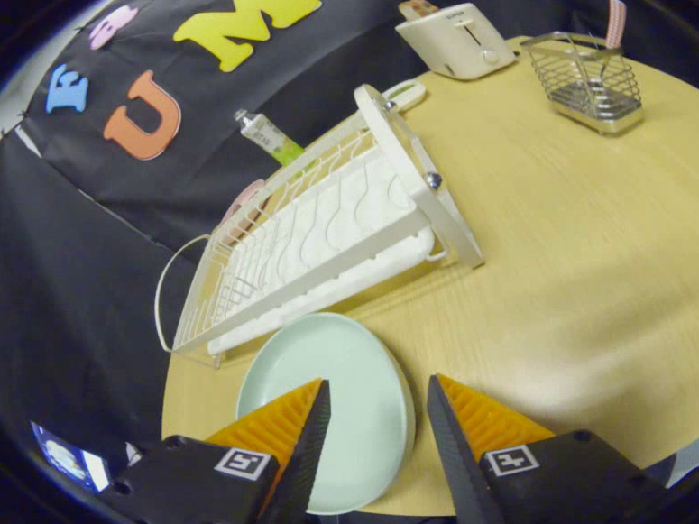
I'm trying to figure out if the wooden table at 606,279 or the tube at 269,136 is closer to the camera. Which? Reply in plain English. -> Of the two, the wooden table at 606,279 and the tube at 269,136, the one nearest the camera is the wooden table.
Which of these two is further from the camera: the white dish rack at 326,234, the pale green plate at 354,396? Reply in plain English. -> Between the pale green plate at 354,396 and the white dish rack at 326,234, the one that lies farther from the camera is the white dish rack.
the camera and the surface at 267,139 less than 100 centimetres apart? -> yes
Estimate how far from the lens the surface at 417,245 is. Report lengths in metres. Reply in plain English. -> The surface at 417,245 sits 0.194 metres from the camera.
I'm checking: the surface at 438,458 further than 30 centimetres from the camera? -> no
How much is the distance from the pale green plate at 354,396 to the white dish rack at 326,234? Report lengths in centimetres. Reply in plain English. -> The 3D distance between the pale green plate at 354,396 and the white dish rack at 326,234 comes to 22.3 centimetres.
